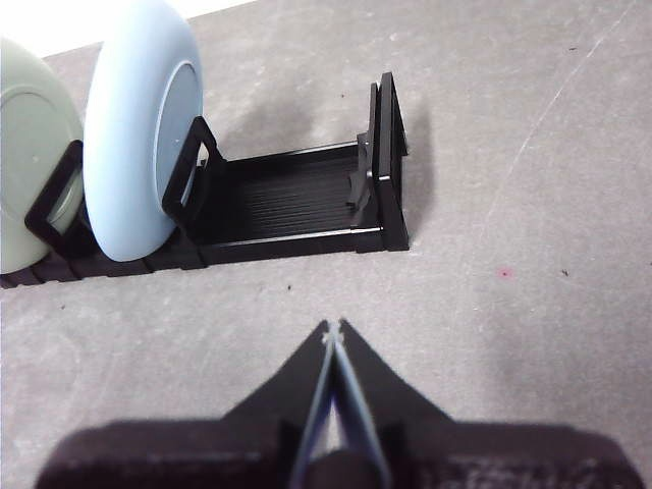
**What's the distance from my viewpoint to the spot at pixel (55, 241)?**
I'd say 40.4 cm.

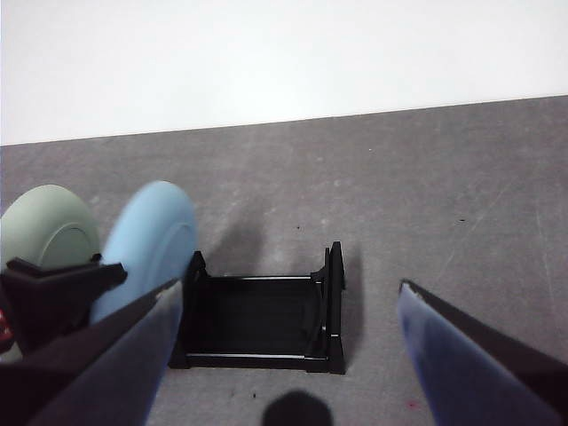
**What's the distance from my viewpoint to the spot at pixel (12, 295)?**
I'd say 28.3 cm.

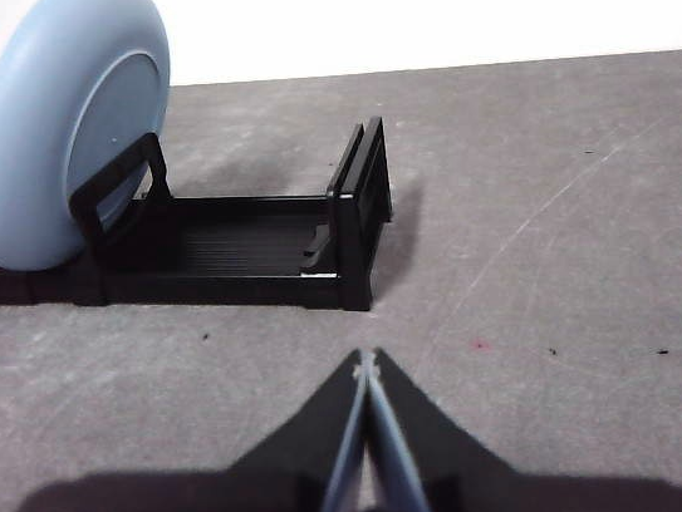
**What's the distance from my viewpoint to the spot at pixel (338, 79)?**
I'd say 74.5 cm.

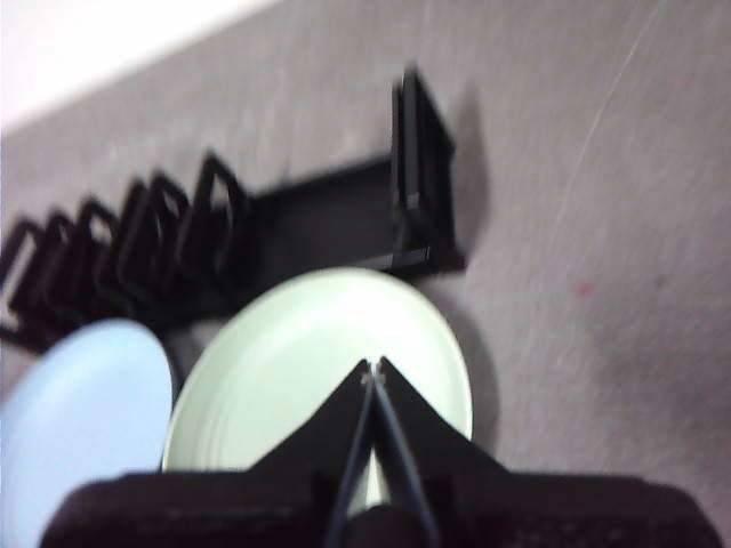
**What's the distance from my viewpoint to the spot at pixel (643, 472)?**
I'd say 23.4 cm.

